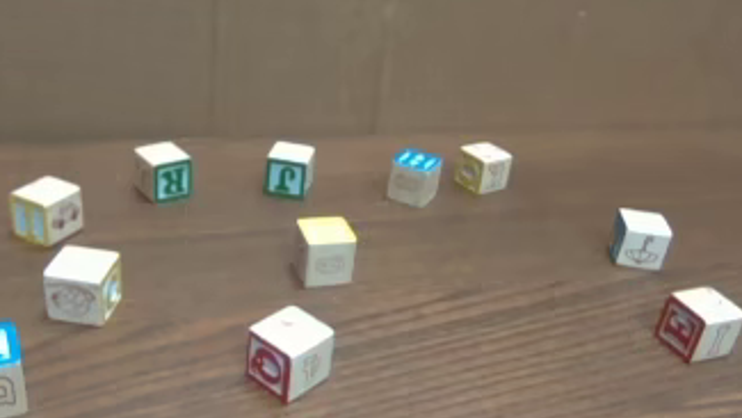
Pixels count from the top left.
<question>With the gripper opened to 80 mm, will the small cube at (78, 277) fit between the fingers?</question>
<answer>yes</answer>
<question>Can you tell how far the small cube at (78, 277) is from the camera?</question>
<answer>The depth is 376 mm.</answer>
